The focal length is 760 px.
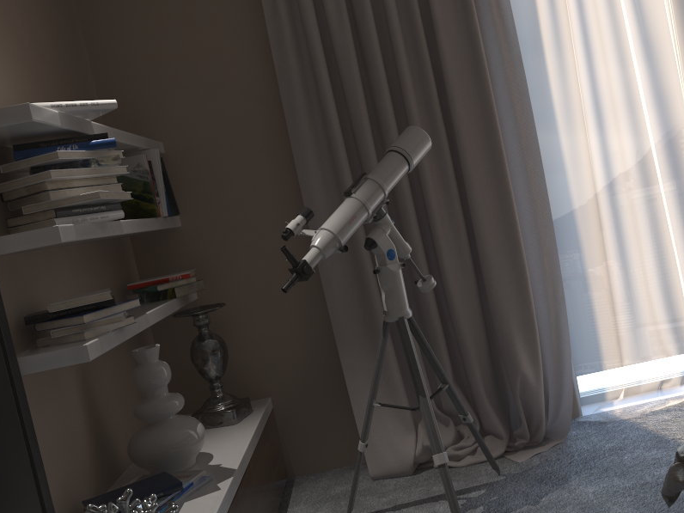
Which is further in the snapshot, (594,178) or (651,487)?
(594,178)

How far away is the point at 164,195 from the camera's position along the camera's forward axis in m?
3.12

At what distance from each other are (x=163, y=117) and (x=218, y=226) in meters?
0.53

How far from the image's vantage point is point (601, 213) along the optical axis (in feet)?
10.9

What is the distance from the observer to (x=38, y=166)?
224 cm

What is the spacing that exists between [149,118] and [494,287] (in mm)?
1659

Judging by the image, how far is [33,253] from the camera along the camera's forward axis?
2.43m

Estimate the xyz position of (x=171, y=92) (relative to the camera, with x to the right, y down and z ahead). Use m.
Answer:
(-0.74, -0.71, 3.36)

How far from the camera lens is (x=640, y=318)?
3.31 metres

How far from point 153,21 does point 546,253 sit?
1968 millimetres

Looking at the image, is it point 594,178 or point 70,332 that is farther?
point 594,178

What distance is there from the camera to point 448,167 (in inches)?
125

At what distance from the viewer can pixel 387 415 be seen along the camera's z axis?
323cm

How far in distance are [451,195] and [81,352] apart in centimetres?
168

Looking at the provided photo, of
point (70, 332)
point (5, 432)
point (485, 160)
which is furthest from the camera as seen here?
point (485, 160)

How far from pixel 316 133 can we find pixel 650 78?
4.93 ft

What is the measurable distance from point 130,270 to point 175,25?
42.3 inches

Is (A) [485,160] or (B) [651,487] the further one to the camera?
(A) [485,160]

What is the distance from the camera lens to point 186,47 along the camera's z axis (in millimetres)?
3343

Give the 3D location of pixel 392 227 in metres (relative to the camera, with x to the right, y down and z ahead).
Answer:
(0.18, -0.10, 2.66)

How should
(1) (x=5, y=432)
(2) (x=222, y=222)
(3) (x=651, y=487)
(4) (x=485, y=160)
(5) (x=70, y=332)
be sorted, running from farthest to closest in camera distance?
(2) (x=222, y=222) → (4) (x=485, y=160) → (3) (x=651, y=487) → (5) (x=70, y=332) → (1) (x=5, y=432)

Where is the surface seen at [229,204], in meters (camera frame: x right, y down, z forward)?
(-0.49, -0.23, 3.39)

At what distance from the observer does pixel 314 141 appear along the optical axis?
327 cm
